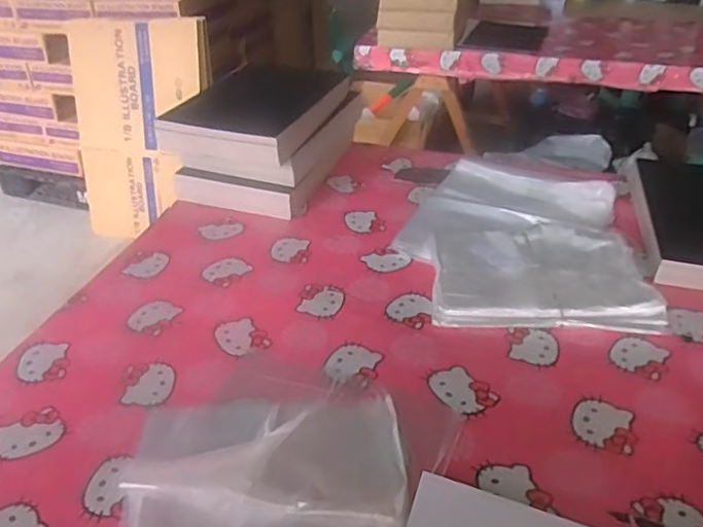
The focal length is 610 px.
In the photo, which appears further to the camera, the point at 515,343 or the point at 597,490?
the point at 515,343

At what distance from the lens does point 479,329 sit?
0.94m

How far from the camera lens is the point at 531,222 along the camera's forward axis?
3.731 ft

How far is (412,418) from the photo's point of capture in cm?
77.8

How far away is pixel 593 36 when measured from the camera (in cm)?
247.0

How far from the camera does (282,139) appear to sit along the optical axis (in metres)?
1.14

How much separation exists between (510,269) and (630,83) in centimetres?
155.5

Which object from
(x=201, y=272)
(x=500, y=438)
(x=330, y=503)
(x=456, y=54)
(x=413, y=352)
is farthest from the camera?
(x=456, y=54)

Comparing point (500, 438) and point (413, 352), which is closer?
point (500, 438)

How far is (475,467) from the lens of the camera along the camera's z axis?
724 millimetres

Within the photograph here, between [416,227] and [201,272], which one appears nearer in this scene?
[201,272]

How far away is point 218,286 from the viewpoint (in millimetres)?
1029

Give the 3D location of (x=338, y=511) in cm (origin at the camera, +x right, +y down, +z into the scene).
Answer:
(-1.5, 26.9, 66.1)

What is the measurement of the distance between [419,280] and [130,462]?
53.9 centimetres

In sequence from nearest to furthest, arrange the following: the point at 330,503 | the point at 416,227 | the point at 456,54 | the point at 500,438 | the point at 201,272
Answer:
the point at 330,503
the point at 500,438
the point at 201,272
the point at 416,227
the point at 456,54

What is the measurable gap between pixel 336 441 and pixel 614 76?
1988mm

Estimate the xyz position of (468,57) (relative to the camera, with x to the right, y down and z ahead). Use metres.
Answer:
(0.453, -0.803, 2.411)

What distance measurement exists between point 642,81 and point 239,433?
205.7 centimetres

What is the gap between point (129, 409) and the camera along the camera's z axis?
79.1 centimetres

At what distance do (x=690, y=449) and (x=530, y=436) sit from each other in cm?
18.6

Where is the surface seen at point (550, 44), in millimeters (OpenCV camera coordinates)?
(779, -863, 2469)

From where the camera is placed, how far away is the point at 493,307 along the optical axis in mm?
960

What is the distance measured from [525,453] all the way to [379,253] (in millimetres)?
476
